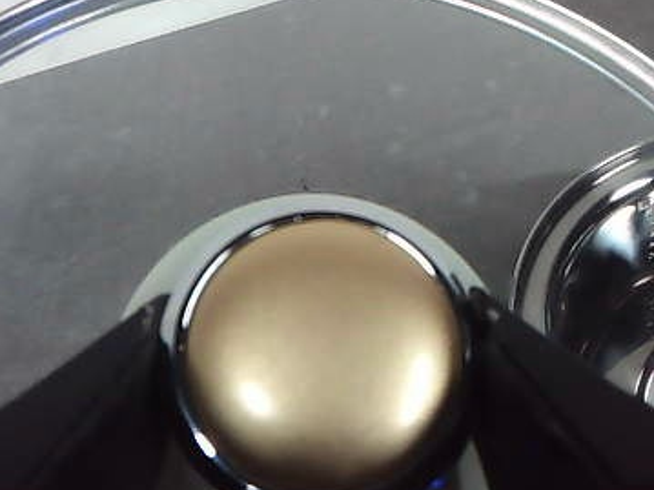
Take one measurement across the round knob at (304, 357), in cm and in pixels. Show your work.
Actual size ≈ 3.6 cm
Endpoints: (184, 357), (461, 357)
Apparent size = 461 - 184 = 277 px
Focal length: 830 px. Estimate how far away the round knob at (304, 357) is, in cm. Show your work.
Depth = focal length * actual size / apparent size = 830 * 3.6 / 277 = 10.8 cm
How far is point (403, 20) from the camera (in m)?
0.789
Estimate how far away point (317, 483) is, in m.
0.099
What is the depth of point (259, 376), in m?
0.104
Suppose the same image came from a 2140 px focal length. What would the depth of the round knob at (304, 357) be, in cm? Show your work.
Depth = focal length * actual size / apparent size = 2140 * 3.6 / 277 = 27.8 cm
